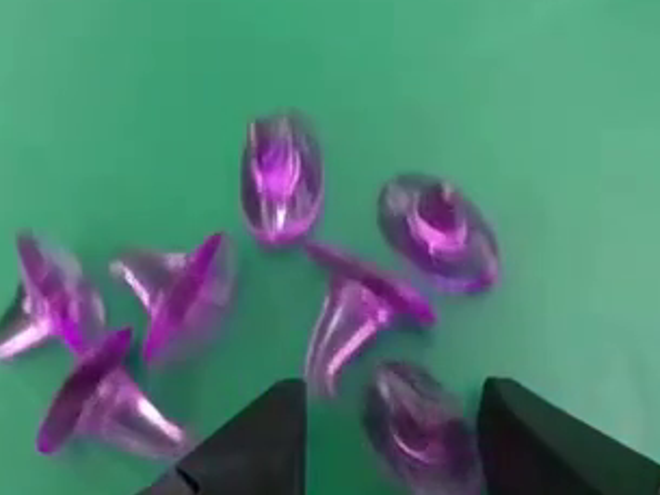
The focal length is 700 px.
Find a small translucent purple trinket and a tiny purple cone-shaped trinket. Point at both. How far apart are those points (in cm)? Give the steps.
Small translucent purple trinket: pixel (433, 223), depth ≈ 11.8 cm
Tiny purple cone-shaped trinket: pixel (284, 176), depth ≈ 12.3 cm
Difference across the image ≈ 2.7 cm
Depth difference = 12.3 − 11.8 = 0.5 cm
Straight-line distance = √(difference across the image² + depth difference²) = √(2.7² + 0.5²) = 2.7 cm
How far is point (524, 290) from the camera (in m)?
0.12
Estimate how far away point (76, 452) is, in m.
0.12
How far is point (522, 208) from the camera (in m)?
0.12
